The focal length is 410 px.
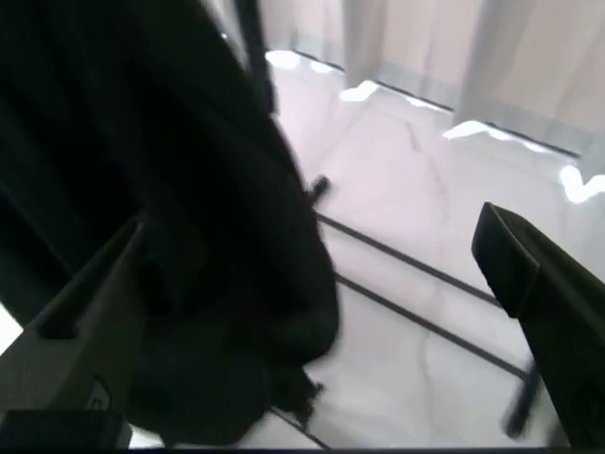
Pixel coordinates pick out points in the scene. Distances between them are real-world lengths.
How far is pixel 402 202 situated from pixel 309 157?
0.341 meters

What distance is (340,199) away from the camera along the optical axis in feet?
4.099

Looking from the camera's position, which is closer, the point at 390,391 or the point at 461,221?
the point at 390,391

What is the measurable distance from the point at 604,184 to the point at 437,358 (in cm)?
71.5

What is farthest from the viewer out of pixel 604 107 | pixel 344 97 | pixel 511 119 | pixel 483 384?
pixel 344 97

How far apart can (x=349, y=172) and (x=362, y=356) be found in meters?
0.575

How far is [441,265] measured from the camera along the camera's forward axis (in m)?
1.110

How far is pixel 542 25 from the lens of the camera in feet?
3.411

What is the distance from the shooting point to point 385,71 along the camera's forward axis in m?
1.438

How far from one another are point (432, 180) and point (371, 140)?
248 mm

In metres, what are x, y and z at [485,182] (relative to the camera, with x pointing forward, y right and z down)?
(1.239, 0.550, -0.134)

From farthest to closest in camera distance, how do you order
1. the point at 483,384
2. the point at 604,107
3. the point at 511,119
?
1. the point at 511,119
2. the point at 604,107
3. the point at 483,384

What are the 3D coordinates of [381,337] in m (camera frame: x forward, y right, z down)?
(1.023, 0.195, 0.275)

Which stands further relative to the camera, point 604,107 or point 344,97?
point 344,97

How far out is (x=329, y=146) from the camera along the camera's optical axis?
136.8cm

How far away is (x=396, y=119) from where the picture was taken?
55.11 inches

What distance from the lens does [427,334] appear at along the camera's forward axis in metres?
1.017

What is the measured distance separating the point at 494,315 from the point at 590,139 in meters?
0.604

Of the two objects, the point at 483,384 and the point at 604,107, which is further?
the point at 604,107

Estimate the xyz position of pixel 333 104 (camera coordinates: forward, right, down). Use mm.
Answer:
(1468, 109, -440)

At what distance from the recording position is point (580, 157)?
1221 mm

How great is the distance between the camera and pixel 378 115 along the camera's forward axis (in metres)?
1.416

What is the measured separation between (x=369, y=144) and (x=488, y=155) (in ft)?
1.209
